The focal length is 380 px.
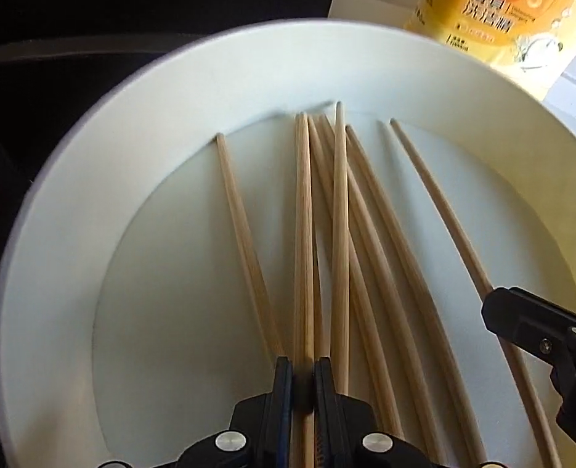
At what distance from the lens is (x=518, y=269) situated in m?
0.182

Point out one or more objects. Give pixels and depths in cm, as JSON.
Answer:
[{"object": "white plate", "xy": [57, 207], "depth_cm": 11.1}]

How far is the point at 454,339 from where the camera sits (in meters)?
0.155

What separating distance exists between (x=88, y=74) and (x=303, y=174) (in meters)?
0.202

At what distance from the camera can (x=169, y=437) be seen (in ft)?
0.397

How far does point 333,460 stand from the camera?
6.8cm

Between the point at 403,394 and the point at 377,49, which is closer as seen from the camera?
the point at 403,394

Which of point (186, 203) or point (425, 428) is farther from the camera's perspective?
point (186, 203)

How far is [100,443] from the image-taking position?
0.112 metres

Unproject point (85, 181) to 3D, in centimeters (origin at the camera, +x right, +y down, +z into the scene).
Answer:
(-7.4, -2.1, 12.4)

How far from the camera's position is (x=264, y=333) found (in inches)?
5.62

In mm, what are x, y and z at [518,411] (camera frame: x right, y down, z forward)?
(111, 82, 142)

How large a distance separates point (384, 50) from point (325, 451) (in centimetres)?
18.7

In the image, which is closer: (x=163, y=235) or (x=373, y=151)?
(x=163, y=235)

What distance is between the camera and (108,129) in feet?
0.417

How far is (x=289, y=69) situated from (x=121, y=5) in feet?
0.566

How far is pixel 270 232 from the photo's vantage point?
168 millimetres
